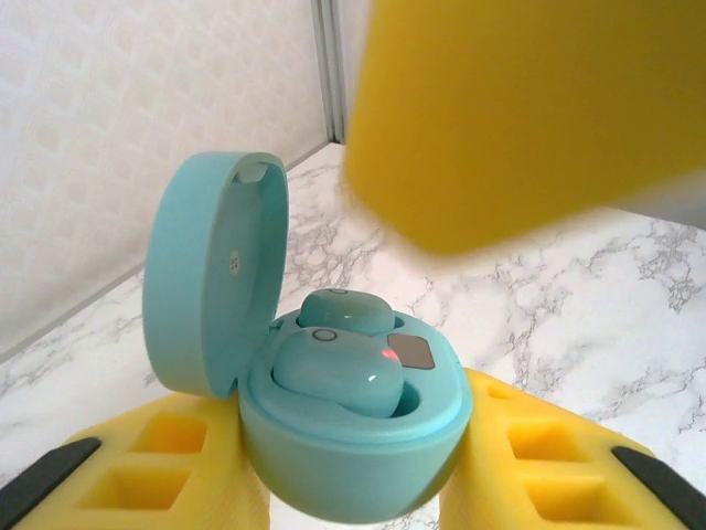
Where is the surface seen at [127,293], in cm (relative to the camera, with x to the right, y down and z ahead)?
(-28.9, 3.7, 55.8)

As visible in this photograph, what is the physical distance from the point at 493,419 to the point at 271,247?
0.060 meters

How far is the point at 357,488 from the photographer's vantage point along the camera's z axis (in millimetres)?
58

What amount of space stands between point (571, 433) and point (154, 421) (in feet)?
0.206

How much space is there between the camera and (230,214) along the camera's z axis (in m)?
0.080

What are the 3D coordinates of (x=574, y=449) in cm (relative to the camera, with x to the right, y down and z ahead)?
(3.2, 2.7, 6.1)

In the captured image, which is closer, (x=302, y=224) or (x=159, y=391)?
(x=159, y=391)

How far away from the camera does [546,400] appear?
398 millimetres

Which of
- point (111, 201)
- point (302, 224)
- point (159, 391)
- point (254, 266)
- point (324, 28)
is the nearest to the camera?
point (254, 266)

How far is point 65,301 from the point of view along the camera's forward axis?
21.97 inches

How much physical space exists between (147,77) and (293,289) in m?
0.330

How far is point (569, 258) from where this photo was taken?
21.47 inches

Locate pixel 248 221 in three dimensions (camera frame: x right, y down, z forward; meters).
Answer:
(-0.021, -0.009, 0.090)

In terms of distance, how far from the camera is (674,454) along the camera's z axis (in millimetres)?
351

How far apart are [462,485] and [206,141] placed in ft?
2.236

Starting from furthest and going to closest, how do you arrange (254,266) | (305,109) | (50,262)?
(305,109), (50,262), (254,266)

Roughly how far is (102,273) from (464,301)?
48.2cm

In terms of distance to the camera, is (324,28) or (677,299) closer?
(677,299)

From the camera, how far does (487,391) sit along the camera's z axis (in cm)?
7.7

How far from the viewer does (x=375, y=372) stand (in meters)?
0.065

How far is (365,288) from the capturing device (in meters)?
0.531

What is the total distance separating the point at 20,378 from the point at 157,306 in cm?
54.0
